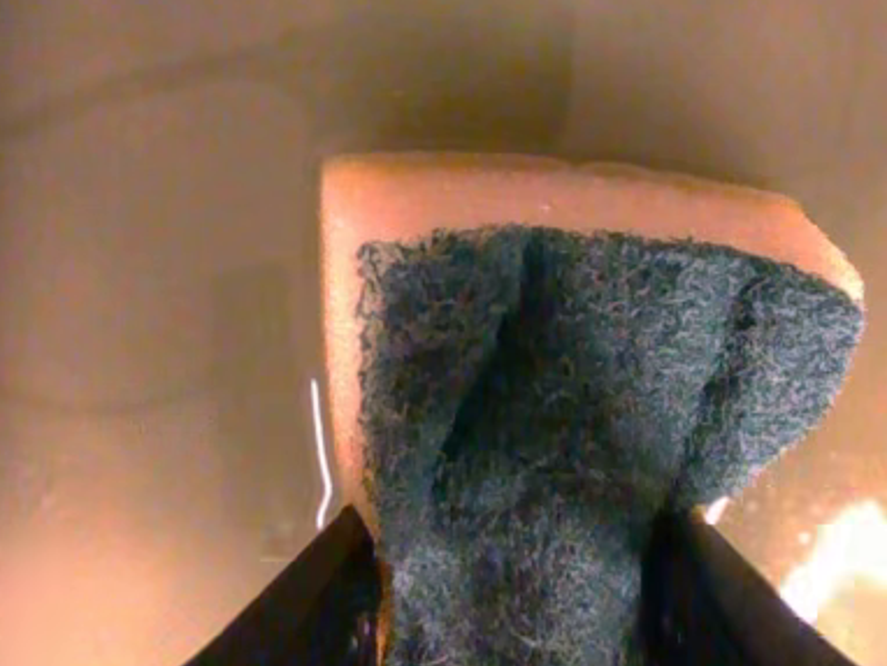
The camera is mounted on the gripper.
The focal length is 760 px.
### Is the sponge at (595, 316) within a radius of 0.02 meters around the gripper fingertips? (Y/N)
N

